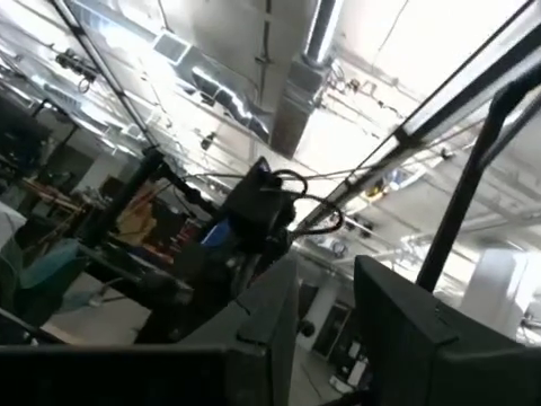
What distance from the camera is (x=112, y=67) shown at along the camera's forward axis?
15.762 feet

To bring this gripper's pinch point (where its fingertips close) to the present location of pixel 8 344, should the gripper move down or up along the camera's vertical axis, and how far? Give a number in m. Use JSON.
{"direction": "down", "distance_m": 0.183}

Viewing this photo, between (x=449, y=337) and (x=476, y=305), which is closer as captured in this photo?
(x=449, y=337)

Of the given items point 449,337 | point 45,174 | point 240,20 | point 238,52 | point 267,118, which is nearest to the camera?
point 449,337

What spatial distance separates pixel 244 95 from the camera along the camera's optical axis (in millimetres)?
3946

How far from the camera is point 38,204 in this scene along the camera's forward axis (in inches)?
181.50

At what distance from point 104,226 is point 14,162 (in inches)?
166.05

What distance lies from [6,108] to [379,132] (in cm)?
460.6

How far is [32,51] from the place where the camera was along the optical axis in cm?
491.4

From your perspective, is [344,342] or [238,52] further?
[344,342]

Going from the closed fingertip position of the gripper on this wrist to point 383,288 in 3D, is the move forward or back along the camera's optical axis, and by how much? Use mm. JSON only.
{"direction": "back", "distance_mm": 28}

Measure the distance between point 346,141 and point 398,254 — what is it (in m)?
2.029

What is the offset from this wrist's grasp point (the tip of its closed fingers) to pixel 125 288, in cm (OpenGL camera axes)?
(-50.6, -26.9, -115.6)

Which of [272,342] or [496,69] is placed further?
[496,69]

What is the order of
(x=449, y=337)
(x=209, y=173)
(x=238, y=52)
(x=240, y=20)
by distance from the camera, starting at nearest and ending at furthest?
1. (x=449, y=337)
2. (x=240, y=20)
3. (x=238, y=52)
4. (x=209, y=173)

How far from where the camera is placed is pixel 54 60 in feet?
15.800

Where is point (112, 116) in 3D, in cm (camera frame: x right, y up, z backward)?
(-217.4, 118.8, -517.8)

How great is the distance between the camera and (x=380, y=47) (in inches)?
101.16

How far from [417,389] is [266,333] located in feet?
0.098

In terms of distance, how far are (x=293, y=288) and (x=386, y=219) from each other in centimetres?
508.1

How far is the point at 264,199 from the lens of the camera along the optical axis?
439 mm

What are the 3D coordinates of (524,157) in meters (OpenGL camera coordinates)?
(2.009, 0.362, -2.744)

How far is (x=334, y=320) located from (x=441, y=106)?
11.036 ft

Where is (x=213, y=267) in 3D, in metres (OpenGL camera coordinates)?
(-0.062, -0.071, -0.407)

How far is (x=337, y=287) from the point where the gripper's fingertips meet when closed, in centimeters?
483.8

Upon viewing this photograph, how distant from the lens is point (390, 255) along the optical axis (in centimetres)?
499.1

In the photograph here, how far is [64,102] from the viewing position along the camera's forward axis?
5.017 m
